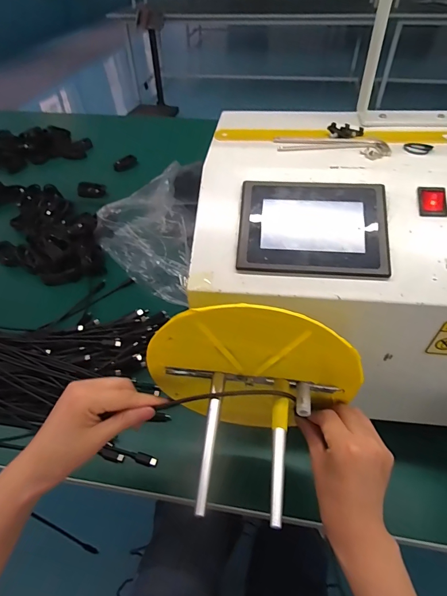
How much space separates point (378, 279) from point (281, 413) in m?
0.148

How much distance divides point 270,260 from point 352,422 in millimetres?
165

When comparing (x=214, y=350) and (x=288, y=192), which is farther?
(x=288, y=192)

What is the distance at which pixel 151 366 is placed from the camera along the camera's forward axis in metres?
0.341

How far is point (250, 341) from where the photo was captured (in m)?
0.296

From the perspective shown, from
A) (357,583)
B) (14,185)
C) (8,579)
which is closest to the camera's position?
(357,583)

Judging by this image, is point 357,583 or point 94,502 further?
point 94,502

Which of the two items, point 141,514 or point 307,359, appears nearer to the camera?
point 307,359

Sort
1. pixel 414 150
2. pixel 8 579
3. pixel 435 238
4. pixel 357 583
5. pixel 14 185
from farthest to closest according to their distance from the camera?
pixel 14 185
pixel 8 579
pixel 414 150
pixel 435 238
pixel 357 583

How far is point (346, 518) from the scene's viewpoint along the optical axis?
0.921 feet

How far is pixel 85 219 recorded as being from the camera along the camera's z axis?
29.65 inches

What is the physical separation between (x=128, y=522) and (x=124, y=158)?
0.885 metres

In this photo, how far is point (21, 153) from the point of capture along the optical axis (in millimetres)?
984

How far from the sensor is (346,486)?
0.924 ft

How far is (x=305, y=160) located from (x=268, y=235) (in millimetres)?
105

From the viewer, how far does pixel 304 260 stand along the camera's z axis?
0.322 m

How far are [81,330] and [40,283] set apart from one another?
221 mm

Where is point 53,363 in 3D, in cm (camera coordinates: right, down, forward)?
(-23.9, 9.2, 48.6)

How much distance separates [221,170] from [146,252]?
296 mm

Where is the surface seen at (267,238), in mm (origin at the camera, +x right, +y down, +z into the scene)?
(42, -57, 331)

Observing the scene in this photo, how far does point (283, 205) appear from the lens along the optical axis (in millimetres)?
342

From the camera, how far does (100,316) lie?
58.9 cm

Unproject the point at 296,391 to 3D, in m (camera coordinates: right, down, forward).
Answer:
(0.068, 0.087, 0.320)
